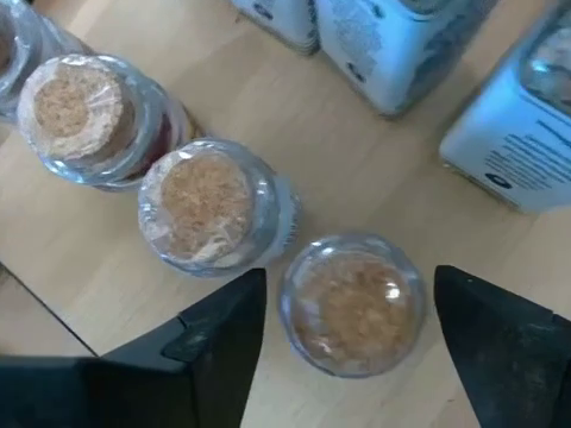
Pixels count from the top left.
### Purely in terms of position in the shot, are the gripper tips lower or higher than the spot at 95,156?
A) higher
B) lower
B

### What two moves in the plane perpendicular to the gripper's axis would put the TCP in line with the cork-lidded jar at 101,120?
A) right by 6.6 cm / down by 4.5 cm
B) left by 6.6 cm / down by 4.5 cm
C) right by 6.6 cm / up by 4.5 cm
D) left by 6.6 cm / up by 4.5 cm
D

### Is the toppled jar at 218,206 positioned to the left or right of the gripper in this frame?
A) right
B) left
B

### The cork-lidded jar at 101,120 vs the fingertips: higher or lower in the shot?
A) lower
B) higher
B

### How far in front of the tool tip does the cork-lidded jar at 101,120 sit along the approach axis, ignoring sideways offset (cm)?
0.8 cm

